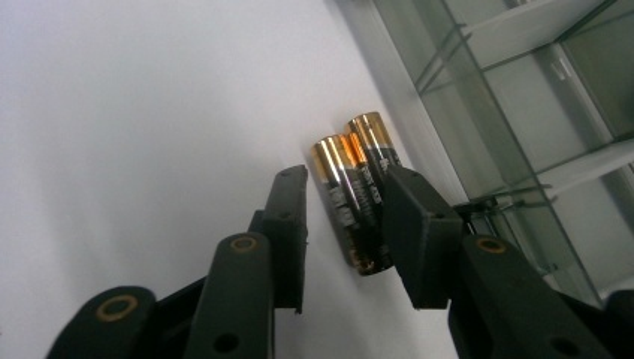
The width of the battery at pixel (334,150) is 1.1 cm.
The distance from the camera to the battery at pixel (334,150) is 11.3 cm.
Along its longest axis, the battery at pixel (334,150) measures 4.7 cm.
